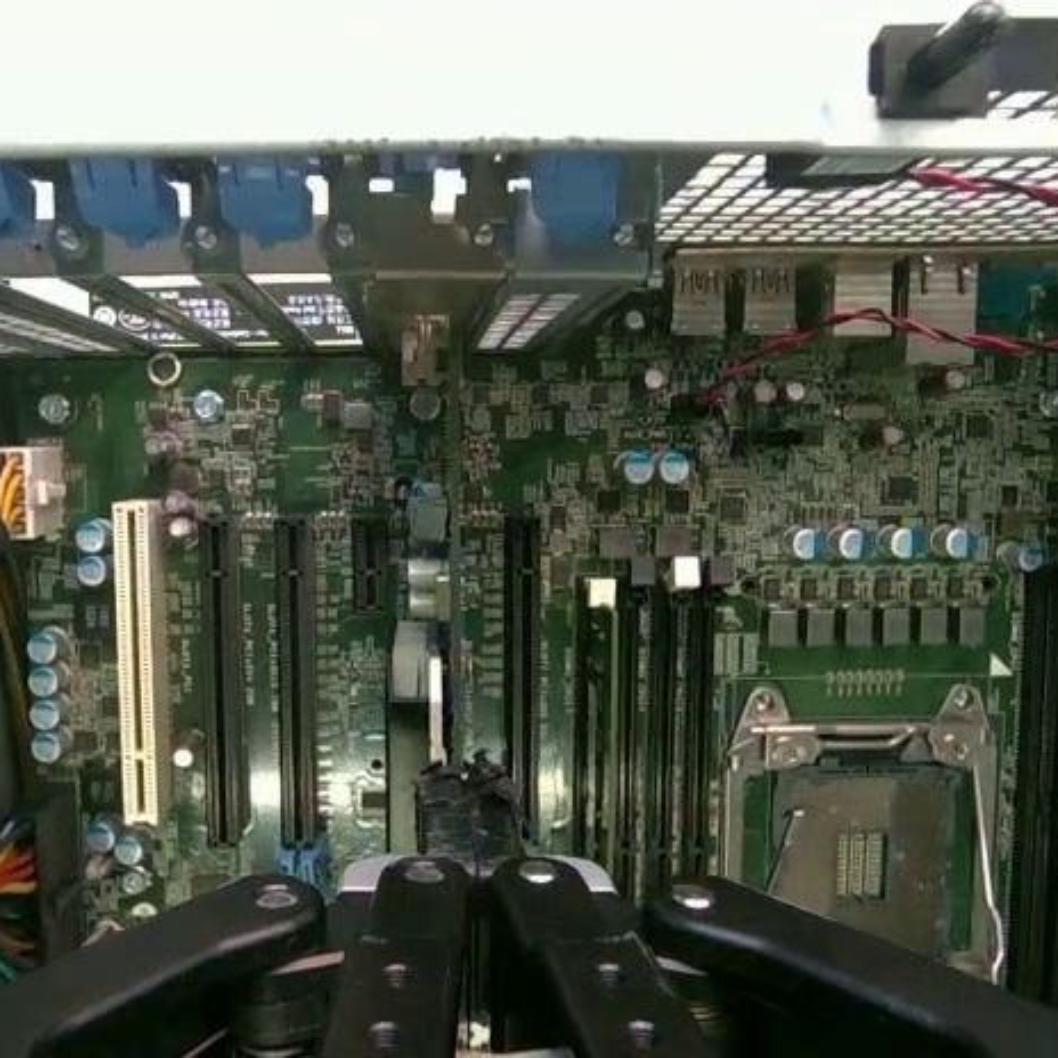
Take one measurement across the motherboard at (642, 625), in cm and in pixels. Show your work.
True size ≈ 27.6 cm
Edges: (28, 585), (1026, 650)
Apparent size = √((1026 − 28)² + (650 − 585)²) = 1000 px
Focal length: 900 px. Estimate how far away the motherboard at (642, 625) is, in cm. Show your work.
Depth = focal length × true size / apparent size = 900 × 27.6 / 1000 = 24.8 cm
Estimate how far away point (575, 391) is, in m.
0.24
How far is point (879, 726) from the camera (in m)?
0.24
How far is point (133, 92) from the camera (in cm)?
9.0
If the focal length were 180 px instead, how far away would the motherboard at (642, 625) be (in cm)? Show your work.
Depth = focal length × true size / apparent size = 180 × 27.6 / 1000 = 5.0 cm
